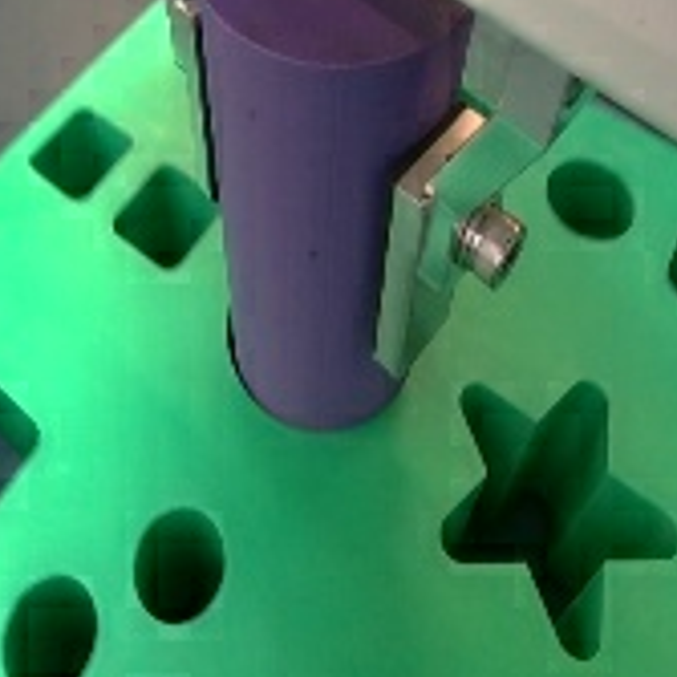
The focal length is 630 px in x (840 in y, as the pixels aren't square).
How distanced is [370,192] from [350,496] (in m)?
0.064

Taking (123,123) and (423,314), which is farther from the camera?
(123,123)

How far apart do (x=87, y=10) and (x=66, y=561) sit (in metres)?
0.258

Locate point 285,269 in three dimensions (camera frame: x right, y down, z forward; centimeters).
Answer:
(-1.1, -1.1, 13.0)

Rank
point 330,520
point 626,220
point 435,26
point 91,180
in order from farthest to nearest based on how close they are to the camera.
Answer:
point 91,180, point 626,220, point 330,520, point 435,26

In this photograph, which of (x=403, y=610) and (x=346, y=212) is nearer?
(x=346, y=212)

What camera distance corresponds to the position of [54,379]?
168 mm

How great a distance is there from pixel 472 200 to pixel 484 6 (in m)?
0.033

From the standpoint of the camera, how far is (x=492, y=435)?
0.594 feet

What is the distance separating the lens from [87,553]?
0.480 ft

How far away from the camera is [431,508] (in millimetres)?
157

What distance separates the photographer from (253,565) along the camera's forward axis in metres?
0.148

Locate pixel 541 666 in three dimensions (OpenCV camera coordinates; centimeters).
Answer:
(4.5, 5.5, 14.1)

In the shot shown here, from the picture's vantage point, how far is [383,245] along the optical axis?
12.8 cm

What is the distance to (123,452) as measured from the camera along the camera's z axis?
0.522 feet

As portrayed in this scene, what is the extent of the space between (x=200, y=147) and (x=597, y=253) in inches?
4.78

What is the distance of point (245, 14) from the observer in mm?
105

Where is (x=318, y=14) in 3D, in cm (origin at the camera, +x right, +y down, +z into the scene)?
(-0.3, -4.0, 10.5)

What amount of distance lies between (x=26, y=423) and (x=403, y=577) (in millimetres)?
109

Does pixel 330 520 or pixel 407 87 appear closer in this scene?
pixel 407 87

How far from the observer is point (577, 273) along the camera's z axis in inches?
7.61

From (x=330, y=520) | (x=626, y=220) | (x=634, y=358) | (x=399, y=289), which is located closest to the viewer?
(x=399, y=289)

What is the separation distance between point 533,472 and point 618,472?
0.038 metres
